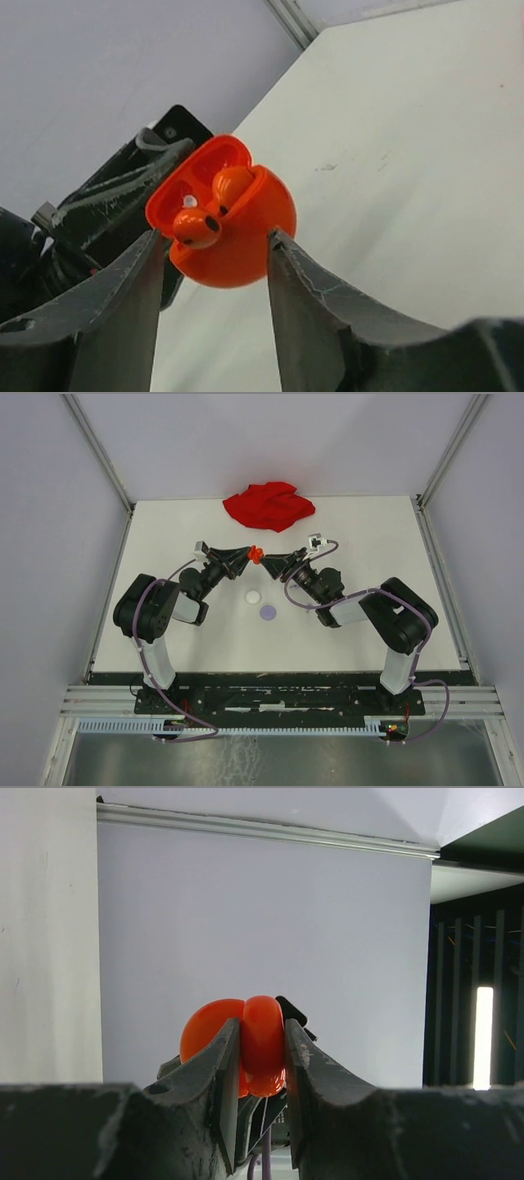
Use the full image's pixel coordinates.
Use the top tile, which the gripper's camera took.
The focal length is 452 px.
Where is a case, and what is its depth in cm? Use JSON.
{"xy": [239, 243], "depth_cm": 15.3}
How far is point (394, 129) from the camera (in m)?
0.45
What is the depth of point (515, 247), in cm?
28.5
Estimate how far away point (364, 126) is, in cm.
48.7
